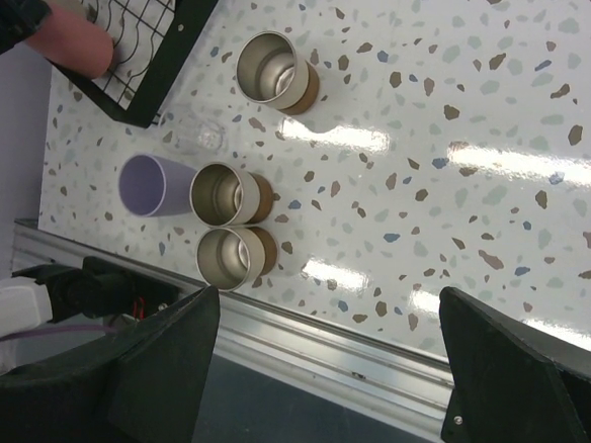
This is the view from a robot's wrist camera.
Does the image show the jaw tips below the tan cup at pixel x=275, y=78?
yes

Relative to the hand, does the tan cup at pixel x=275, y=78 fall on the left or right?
left

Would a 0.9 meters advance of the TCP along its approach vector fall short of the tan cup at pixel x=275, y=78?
no

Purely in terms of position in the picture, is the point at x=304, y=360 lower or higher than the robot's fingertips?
lower

